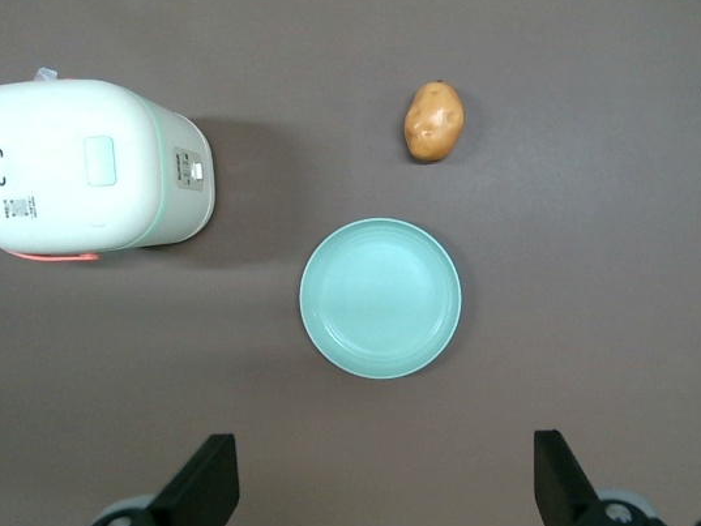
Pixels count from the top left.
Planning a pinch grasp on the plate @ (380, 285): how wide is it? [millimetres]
Around 200 millimetres.
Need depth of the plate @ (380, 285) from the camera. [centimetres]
Around 63.3 centimetres.
